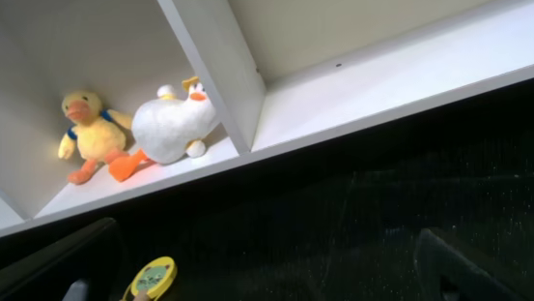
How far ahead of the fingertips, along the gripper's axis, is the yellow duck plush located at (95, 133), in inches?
12.7
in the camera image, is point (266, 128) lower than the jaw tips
no
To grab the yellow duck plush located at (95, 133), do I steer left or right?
left
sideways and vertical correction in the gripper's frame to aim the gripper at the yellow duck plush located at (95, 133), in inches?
10.4 left; 5.8 down
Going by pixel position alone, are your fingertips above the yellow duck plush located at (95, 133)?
no
